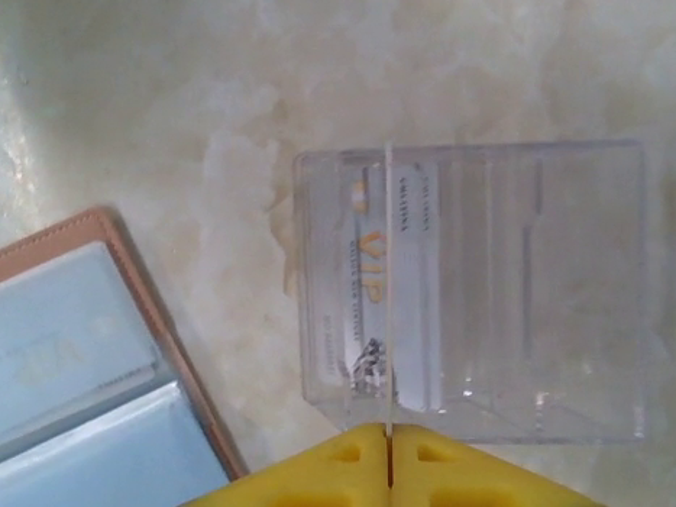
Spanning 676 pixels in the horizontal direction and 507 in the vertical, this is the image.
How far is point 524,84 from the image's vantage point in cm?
23.5

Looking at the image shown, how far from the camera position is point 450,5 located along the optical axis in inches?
9.11

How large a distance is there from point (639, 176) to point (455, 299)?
9.8cm

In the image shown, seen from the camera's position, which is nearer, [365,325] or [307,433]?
[365,325]

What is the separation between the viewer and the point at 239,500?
69 millimetres

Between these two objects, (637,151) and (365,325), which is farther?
(637,151)

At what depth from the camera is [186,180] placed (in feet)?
0.781

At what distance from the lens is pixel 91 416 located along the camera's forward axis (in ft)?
0.784

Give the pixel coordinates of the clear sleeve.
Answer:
[556, 307]

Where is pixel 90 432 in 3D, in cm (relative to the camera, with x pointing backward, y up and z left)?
(-23.9, -7.2, 10.0)

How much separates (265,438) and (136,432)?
52 mm

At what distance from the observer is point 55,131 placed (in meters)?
0.235

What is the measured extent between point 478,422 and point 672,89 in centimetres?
17.0

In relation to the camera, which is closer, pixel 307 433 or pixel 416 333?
pixel 416 333

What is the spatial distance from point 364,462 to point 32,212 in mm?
210

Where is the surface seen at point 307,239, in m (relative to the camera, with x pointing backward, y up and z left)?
(-0.241, 0.006, 0.012)

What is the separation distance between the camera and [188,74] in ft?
0.766

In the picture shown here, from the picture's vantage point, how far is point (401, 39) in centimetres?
23.3

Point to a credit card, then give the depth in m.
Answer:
[390,249], 0.202 m
